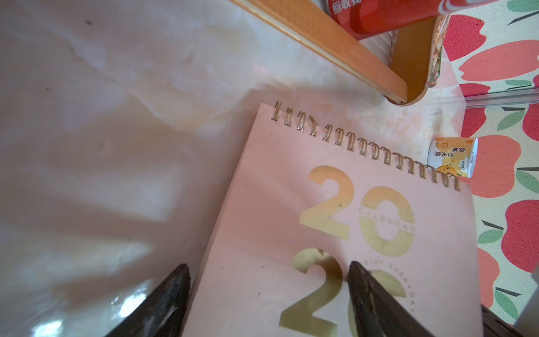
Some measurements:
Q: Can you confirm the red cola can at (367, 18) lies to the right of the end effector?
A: yes
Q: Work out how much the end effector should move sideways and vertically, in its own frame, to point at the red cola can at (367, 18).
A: 2.8in to the right and 4.5in up
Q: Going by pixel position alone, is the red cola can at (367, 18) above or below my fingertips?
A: above
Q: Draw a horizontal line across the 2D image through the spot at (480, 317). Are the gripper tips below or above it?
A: above
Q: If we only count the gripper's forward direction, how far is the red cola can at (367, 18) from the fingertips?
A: 3.8in
